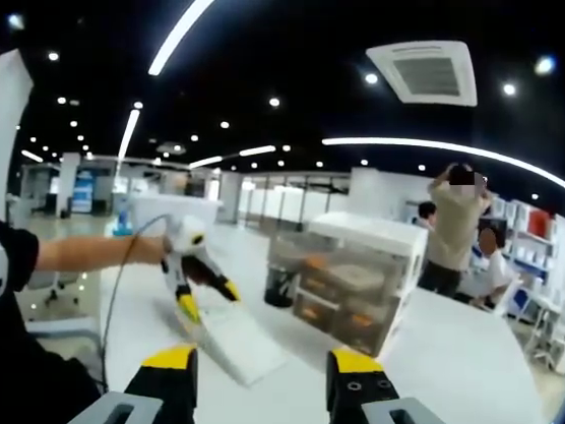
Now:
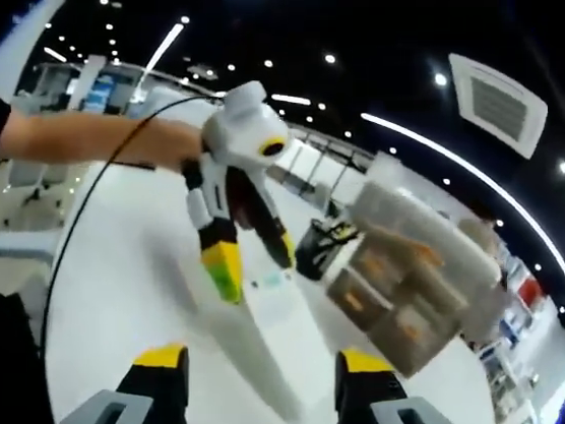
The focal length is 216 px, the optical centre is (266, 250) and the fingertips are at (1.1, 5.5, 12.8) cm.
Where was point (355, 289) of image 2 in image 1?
[309, 304]
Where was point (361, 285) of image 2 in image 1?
[312, 299]
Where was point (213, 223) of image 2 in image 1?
[179, 288]
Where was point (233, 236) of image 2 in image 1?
[188, 292]
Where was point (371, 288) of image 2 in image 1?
[319, 299]
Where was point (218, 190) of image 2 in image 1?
[178, 271]
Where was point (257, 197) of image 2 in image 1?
[205, 267]
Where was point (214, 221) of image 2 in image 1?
[178, 287]
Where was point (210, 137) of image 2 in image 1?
[166, 245]
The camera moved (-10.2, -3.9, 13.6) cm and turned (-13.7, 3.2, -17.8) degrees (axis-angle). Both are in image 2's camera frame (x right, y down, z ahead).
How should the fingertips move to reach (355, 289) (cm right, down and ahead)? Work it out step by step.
In image 1: (309, 304)
Lens distortion: too large to triangulate
Depth by eye ≈ 33.0 cm
Right of the camera ≈ 14.7 cm
Down from the camera ≈ 6.4 cm
From the fingertips = (right, down, depth) - fingertips = (14.7, 6.4, 33.0) - (1.1, 5.5, 12.8) = (13.6, 0.9, 20.2) cm
If I closed now, would that point be between the fingertips? no
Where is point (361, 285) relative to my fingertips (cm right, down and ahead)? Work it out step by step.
In image 1: (312, 299)
Lens distortion: too large to triangulate
Depth by eye ≈ 32.3 cm
Right of the camera ≈ 15.4 cm
Down from the camera ≈ 5.6 cm
From the fingertips = (right, down, depth) - fingertips = (15.4, 5.6, 32.3) - (1.1, 5.5, 12.8) = (14.3, 0.1, 19.5) cm
If I closed now, would that point be between the fingertips? no
